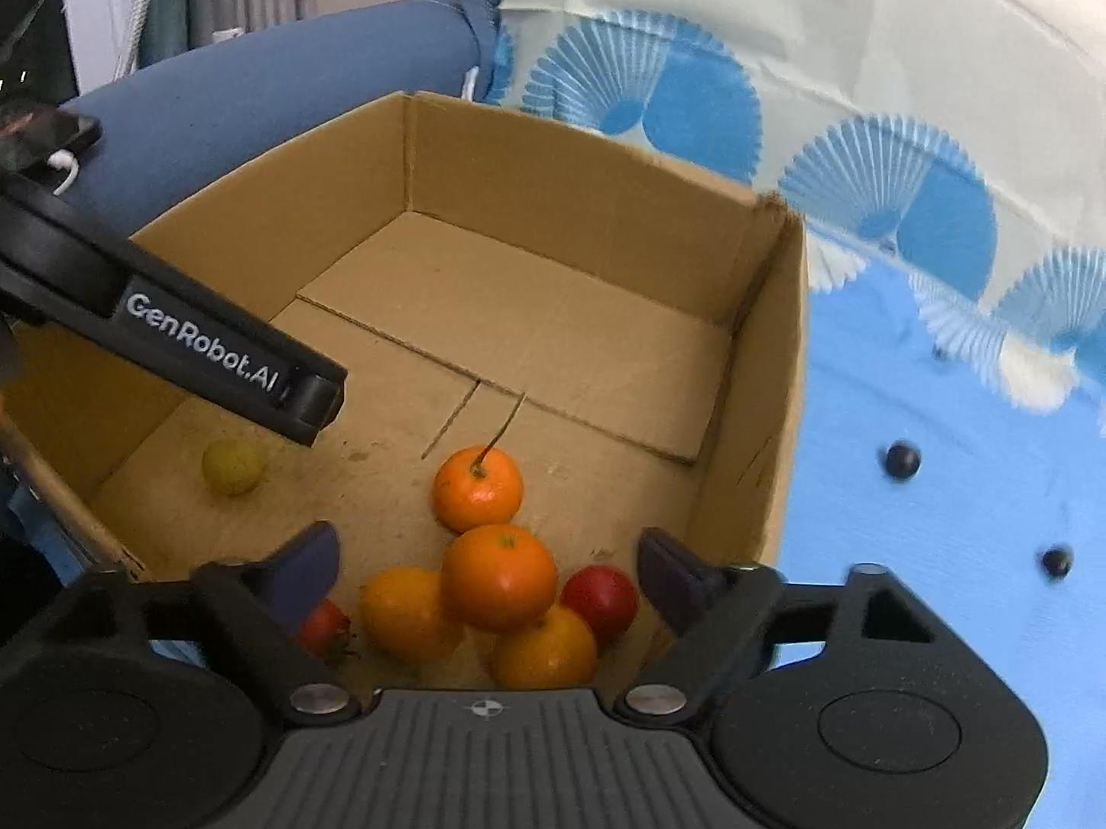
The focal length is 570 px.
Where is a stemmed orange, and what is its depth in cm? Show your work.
Position in the image: (478, 489)
Endpoints: (442, 464), (515, 464)
Size in pixels = 515 - 442 = 73 px
Physical size ≈ 3.1 cm
Distance from the camera = focal length · physical size / size in pixels = 570 · 3.1 / 73 = 24.2 cm
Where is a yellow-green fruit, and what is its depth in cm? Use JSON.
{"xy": [233, 466], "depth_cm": 24.0}
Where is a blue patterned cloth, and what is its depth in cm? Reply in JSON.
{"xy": [954, 500], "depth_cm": 30.2}
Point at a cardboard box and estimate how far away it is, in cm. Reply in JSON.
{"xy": [786, 363], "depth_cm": 20.9}
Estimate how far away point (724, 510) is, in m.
0.20
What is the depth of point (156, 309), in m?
0.10
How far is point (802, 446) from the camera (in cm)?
33.5
